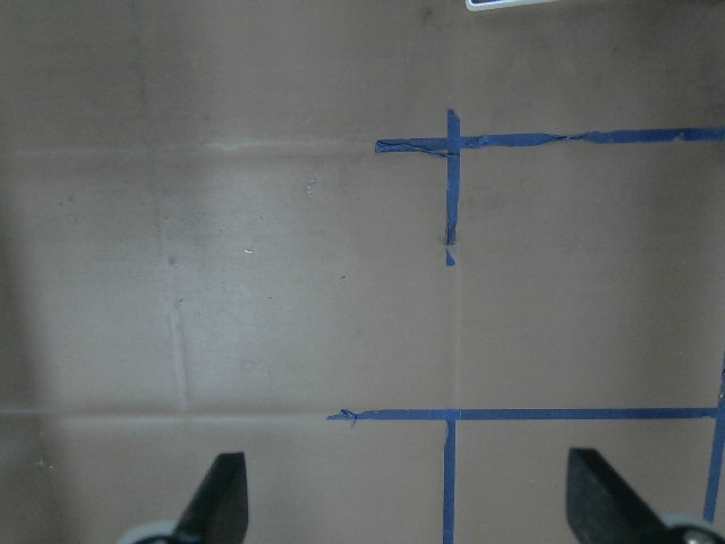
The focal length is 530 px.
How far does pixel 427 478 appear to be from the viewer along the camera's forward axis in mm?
498

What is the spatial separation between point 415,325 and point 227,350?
0.565 feet

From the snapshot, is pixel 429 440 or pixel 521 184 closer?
pixel 521 184

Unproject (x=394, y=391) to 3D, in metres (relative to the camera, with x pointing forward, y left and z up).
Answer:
(0.480, -0.027, -0.109)

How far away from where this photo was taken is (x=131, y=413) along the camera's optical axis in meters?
0.499

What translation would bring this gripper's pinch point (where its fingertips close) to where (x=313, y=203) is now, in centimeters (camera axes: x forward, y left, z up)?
(28.6, 5.6, 11.6)

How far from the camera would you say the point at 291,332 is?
18.62 inches

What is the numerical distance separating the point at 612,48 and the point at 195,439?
0.494 meters

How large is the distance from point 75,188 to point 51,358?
0.536 ft

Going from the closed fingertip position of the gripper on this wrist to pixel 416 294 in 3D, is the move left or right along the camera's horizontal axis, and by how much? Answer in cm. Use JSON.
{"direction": "right", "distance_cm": 3.3}

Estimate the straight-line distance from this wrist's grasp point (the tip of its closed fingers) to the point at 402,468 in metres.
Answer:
0.361

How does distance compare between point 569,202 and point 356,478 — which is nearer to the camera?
point 569,202

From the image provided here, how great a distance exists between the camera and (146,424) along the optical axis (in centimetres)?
50.1

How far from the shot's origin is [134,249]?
0.464m

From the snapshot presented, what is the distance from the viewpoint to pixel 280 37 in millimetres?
418

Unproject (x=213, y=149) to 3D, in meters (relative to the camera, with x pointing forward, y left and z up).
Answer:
(0.440, 0.126, 0.103)

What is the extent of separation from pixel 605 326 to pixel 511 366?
87 mm

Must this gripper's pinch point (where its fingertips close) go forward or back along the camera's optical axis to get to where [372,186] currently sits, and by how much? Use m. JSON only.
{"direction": "forward", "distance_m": 0.280}

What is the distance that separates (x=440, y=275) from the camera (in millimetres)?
454

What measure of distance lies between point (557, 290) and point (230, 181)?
29.4 cm

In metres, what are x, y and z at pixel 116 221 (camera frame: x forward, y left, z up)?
(0.459, 0.217, 0.044)

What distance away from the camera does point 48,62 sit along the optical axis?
432 mm

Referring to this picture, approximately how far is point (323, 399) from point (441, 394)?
0.108 metres

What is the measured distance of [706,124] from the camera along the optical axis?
0.415 m

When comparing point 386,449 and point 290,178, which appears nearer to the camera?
point 290,178
